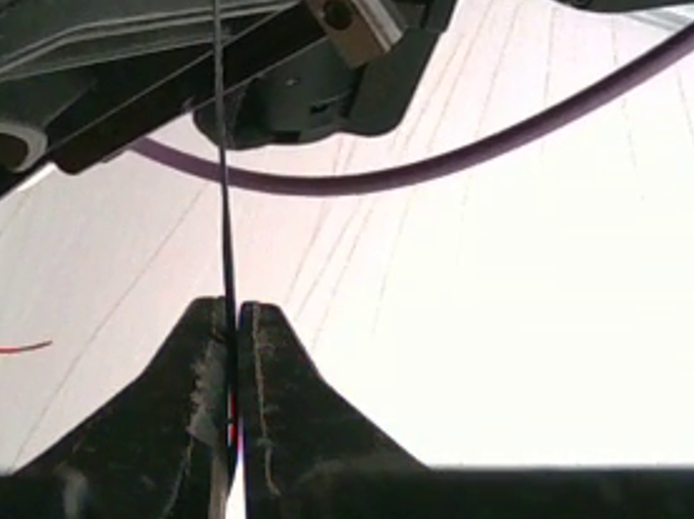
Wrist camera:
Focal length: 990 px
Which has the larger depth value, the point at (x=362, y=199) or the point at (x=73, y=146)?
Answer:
the point at (x=362, y=199)
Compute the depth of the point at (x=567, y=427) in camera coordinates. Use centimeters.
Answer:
70.4 centimetres
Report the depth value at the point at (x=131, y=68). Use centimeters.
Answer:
18.1 centimetres
